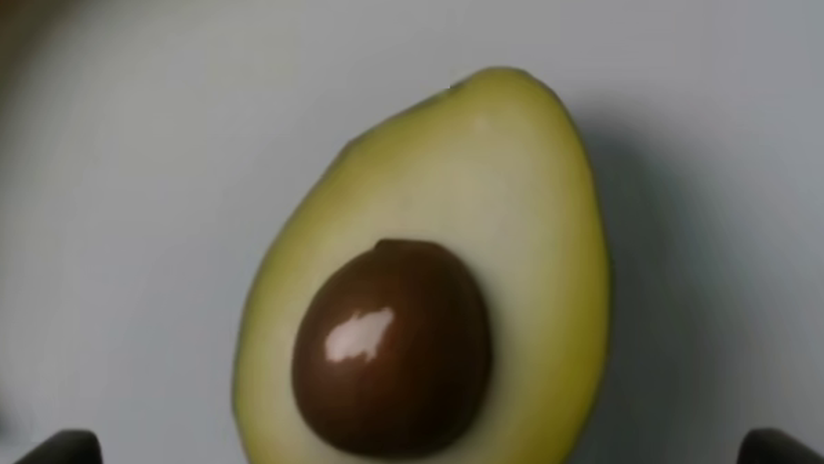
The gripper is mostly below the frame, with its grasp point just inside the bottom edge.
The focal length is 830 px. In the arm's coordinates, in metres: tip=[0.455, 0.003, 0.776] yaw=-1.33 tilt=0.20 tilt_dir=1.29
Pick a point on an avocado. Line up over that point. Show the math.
Avocado: at (424, 327)
Going straight down, the gripper lands at: (424, 420)
Offset right in the image ≈ -0.001 m
Offset up in the image ≈ 0.015 m
Image right, in the arm's axes = (cos(yaw), sin(yaw)) = (cos(-1.33), sin(-1.33)) = (0.238, -0.971)
Image up, in the arm's axes = (-sin(yaw), cos(yaw)) = (0.971, 0.238)
Move = offset right * image right + offset up * image up = -0.001 * (0.238, -0.971) + 0.015 * (0.971, 0.238) = (0.014, 0.005) m
Goal = tip + move = (0.455, 0.003) + (0.014, 0.005) = (0.469, 0.008) m
Distance to move = sqrt(0.014^2 + 0.005^2) = 0.015 m
Lined up already (within 0.02 m)? 0.015 < 0.02, so yes
